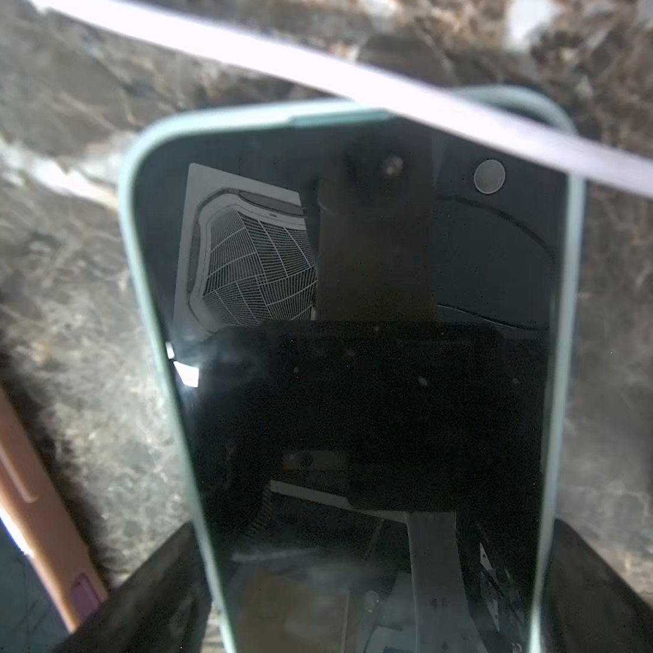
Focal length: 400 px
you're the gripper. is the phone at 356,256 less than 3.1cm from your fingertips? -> no
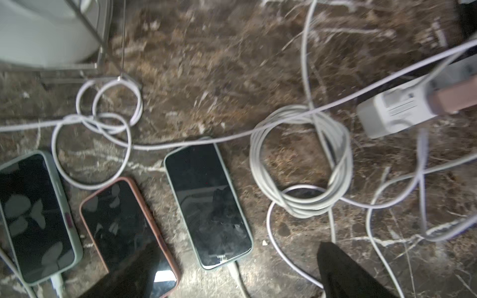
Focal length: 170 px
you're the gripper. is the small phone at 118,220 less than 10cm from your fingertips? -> no
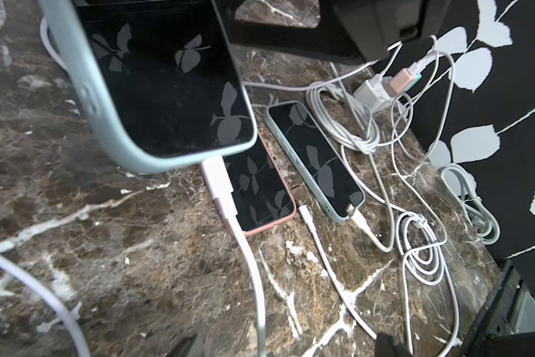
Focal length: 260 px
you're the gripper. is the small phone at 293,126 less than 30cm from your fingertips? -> yes
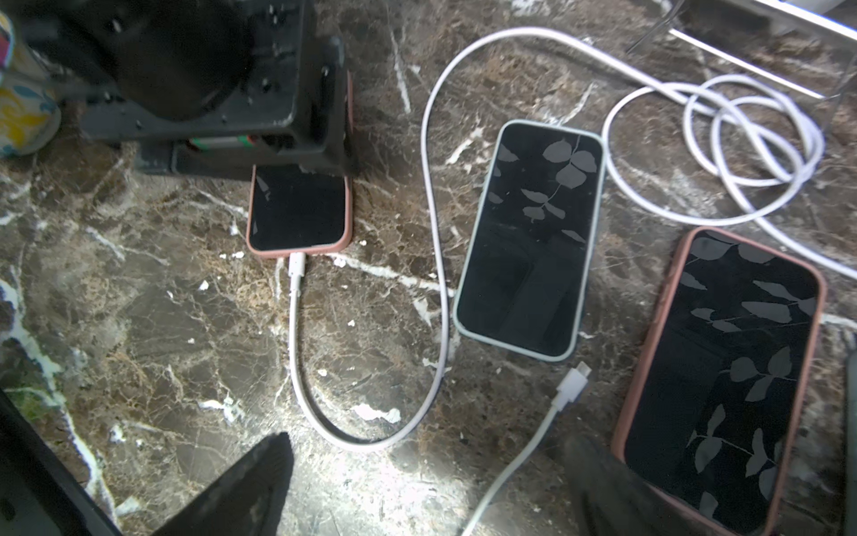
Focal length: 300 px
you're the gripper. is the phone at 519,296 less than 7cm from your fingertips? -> no
